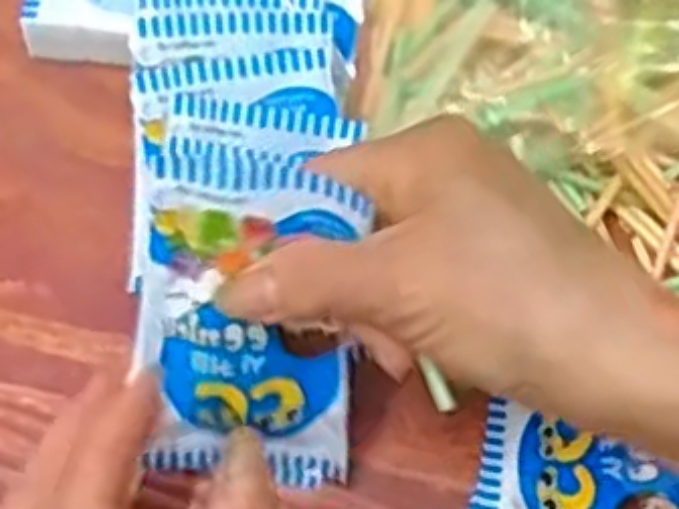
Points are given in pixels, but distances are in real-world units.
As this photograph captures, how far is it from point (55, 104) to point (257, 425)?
153mm

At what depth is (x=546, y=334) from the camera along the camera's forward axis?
294 millimetres

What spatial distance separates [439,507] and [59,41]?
0.218 meters

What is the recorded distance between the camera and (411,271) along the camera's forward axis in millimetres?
312

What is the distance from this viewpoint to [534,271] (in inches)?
11.84

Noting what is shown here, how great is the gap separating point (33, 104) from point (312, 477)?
0.176 metres

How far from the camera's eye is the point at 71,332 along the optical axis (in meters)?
0.420

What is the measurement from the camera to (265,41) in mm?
414

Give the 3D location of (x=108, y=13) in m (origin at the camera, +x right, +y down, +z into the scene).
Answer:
(-0.082, -0.086, 0.450)

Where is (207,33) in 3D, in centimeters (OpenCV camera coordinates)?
(-4.4, -7.4, 41.6)

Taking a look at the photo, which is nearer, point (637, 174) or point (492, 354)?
point (492, 354)

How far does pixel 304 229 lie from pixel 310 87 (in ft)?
0.236

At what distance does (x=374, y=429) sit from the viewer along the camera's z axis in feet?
1.312

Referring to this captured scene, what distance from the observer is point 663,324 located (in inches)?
11.17

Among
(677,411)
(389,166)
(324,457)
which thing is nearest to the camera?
(677,411)

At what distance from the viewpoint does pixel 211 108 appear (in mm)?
402

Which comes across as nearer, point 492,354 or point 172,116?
point 492,354

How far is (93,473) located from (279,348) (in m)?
0.076

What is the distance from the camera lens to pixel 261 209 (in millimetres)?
346

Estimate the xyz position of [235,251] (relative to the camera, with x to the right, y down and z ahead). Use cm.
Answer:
(-2.9, -0.1, 35.0)

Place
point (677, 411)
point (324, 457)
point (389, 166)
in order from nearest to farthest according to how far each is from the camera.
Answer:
point (677, 411) → point (389, 166) → point (324, 457)

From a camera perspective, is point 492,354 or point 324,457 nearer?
point 492,354
